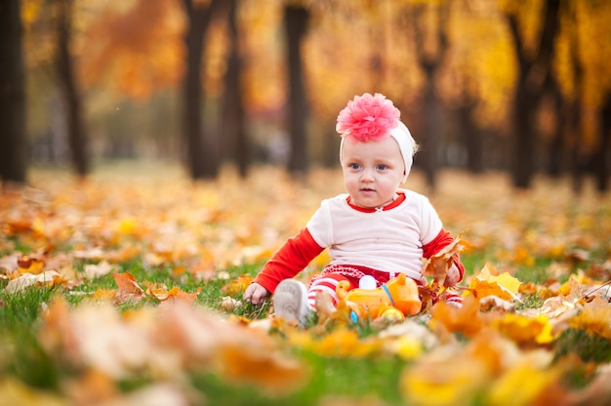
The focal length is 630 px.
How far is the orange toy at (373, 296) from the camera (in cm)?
277.5
